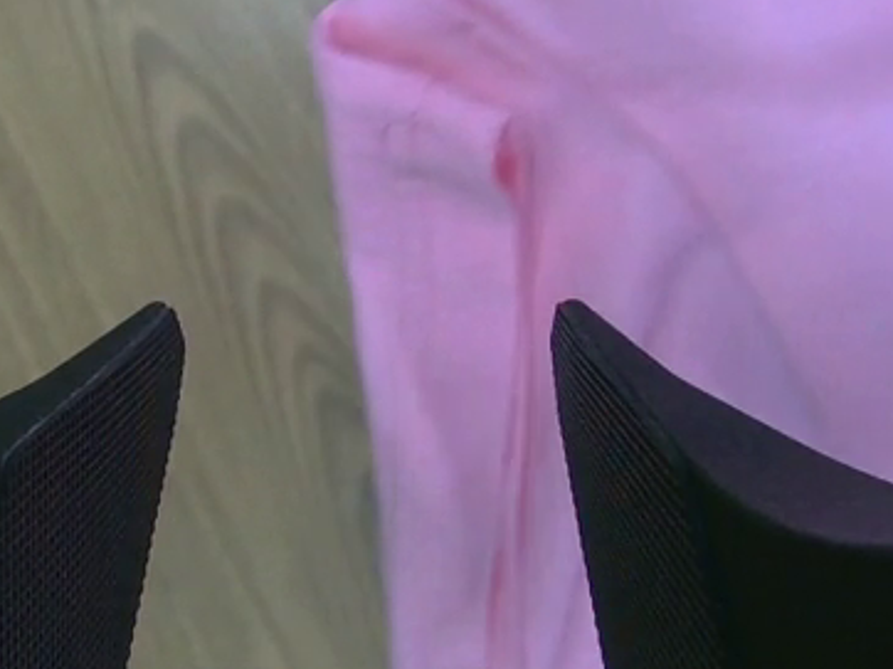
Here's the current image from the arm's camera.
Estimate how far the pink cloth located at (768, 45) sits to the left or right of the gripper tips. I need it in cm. Roughly 7.3 centimeters right for the pink cloth located at (768, 45).
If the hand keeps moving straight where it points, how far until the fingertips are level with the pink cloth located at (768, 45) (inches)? Still 2.1 inches.
